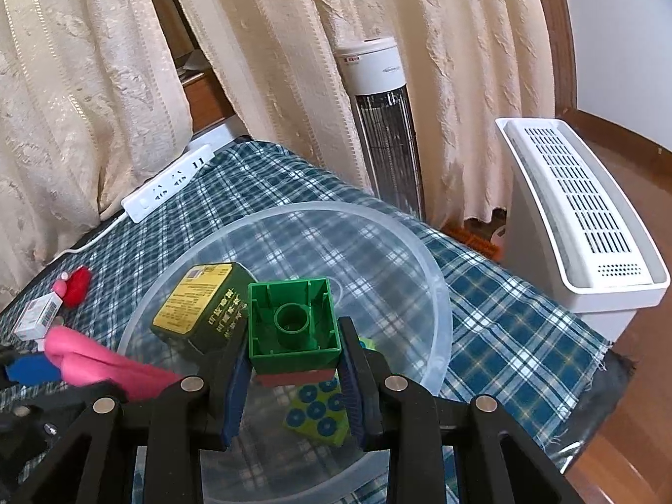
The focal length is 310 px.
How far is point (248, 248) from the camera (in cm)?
27.2
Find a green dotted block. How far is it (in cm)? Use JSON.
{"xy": [315, 414], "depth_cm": 13.3}
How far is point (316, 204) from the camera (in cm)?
24.2
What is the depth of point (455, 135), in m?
0.720
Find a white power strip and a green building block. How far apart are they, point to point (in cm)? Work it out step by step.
White power strip: pixel (140, 203), depth: about 45.8 cm
Green building block: pixel (285, 326), depth: about 11.0 cm
Offset in the image plane: about 27.6 cm
Depth offset = 45.8 - 11.0 = 34.8 cm
Straight-line distance = sqrt(offset in the image plane^2 + depth offset^2) = sqrt(27.6^2 + 34.8^2) = 44.4 cm
